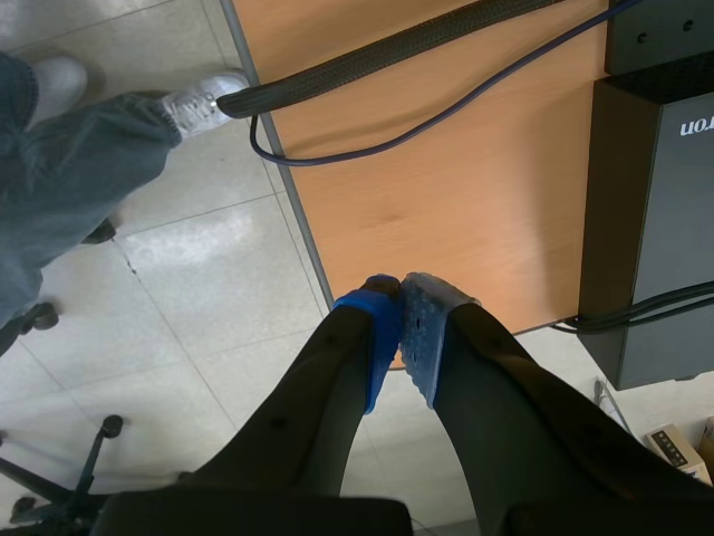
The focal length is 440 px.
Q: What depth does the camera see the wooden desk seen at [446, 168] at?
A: 0.34 m.
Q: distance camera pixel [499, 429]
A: 0.08 m.
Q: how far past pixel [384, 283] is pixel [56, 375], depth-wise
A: 1.29 m.
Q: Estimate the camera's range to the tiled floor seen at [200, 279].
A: 1.24 m.
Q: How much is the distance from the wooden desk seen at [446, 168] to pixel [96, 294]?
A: 1.23 m.
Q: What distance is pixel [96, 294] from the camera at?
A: 1.24 m.
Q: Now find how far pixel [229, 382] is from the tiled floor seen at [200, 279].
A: 0.42 m.
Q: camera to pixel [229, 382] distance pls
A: 1.47 m.
